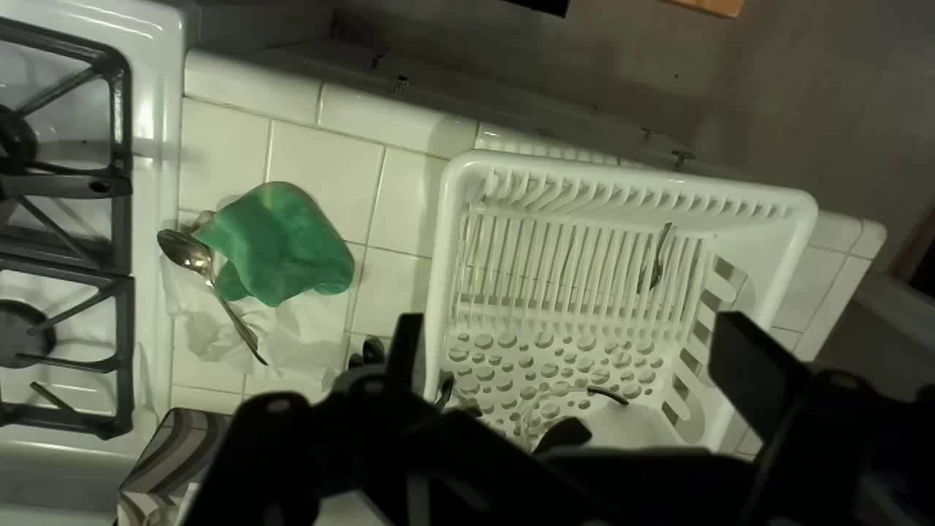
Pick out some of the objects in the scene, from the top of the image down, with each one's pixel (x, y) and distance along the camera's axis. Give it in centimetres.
1. white gas stove: [90, 93]; 51.3 cm
2. black pan handle: [59, 185]; 47.4 cm
3. green cloth: [277, 245]; 55.9 cm
4. metal spoon: [185, 250]; 55.0 cm
5. white dish rack: [559, 289]; 61.8 cm
6. white paper towel: [301, 339]; 62.2 cm

